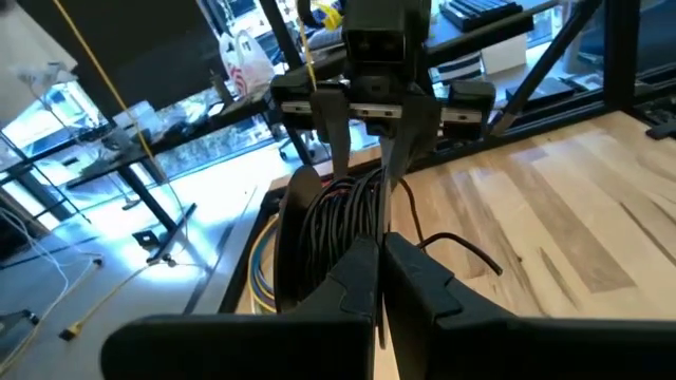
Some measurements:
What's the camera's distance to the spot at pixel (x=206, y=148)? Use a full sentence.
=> Relative to the camera, the spot at pixel (x=206, y=148) sits at a depth of 363 cm.
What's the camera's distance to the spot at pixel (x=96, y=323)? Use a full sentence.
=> Relative to the camera, the spot at pixel (x=96, y=323) sits at a depth of 224 cm.
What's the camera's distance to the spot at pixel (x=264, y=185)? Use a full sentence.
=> Relative to the camera, the spot at pixel (x=264, y=185) sits at a depth of 298 cm.
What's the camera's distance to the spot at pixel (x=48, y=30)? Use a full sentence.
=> Relative to the camera, the spot at pixel (x=48, y=30) sits at a depth of 295 cm.
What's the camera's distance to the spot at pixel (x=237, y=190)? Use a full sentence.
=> Relative to the camera, the spot at pixel (x=237, y=190) sits at a depth of 315 cm.
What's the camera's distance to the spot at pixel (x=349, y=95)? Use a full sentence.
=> Relative to the camera, the spot at pixel (x=349, y=95) sits at a depth of 29 cm.
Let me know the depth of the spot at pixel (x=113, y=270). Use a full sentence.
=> The camera's distance to the spot at pixel (x=113, y=270) comes out to 279 cm.
